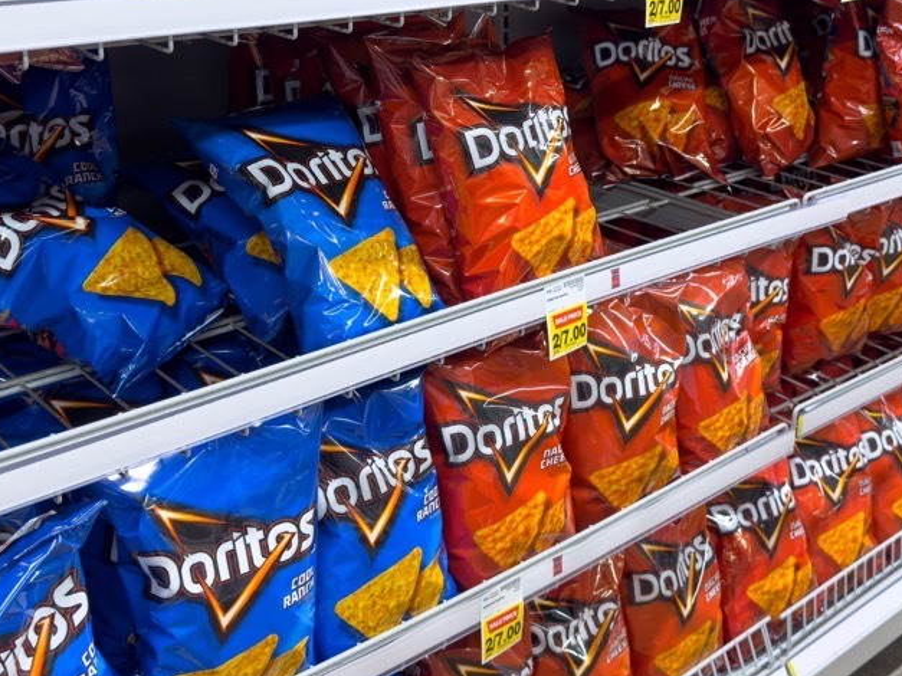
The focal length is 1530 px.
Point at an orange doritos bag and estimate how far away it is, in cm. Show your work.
Pixel: (507, 163)
Edges: (484, 53), (531, 278)
Apparent span = sqrt((531 - 484)**2 + (278 - 53)**2) = 230 px
Physical span ~ 25.0 cm
Distance from the camera = focal length * physical span / apparent span = 1530 * 25.0 / 230 = 166.3 cm
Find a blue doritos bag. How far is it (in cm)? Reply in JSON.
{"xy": [217, 565], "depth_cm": 143.6}
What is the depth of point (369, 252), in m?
1.545
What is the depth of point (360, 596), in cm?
158.1
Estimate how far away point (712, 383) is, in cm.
193.7
